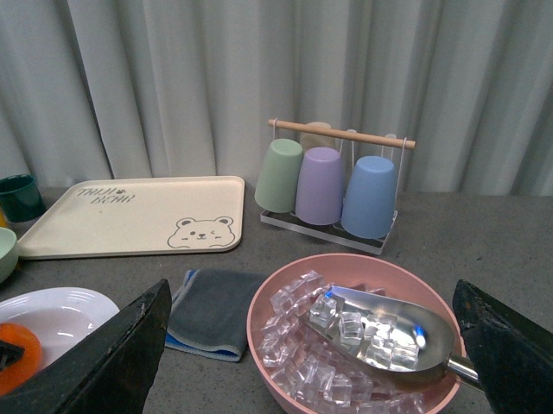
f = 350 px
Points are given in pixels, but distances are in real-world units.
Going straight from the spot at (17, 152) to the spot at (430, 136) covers 897 millimetres.
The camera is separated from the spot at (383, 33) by 635 millimetres.
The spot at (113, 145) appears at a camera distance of 720 millimetres.
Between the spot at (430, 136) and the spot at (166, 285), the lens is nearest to the spot at (166, 285).
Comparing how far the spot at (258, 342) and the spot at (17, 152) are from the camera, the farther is the spot at (17, 152).
